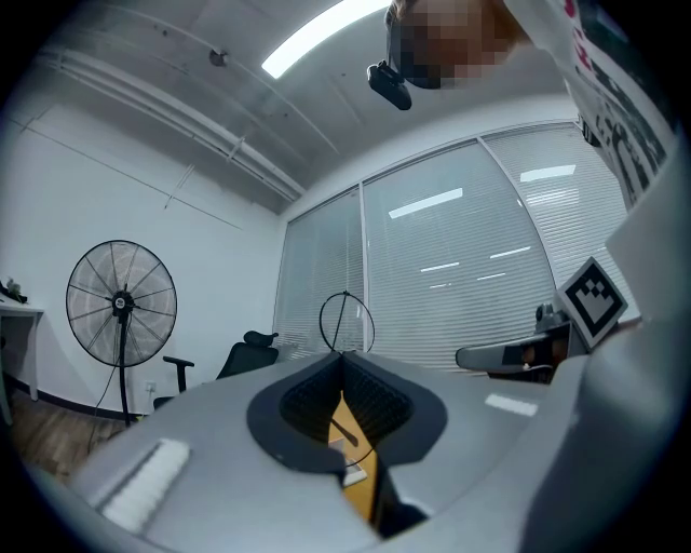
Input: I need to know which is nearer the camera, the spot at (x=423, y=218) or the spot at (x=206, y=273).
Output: The spot at (x=423, y=218).
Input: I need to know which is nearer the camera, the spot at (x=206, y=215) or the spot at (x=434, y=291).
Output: The spot at (x=434, y=291).
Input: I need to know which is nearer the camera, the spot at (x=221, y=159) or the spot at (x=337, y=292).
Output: The spot at (x=337, y=292).
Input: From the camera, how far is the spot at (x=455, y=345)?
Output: 72 cm.
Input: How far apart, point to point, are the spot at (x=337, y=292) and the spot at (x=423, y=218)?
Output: 84 cm.
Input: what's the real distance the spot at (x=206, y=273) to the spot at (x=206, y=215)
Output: 65 cm.
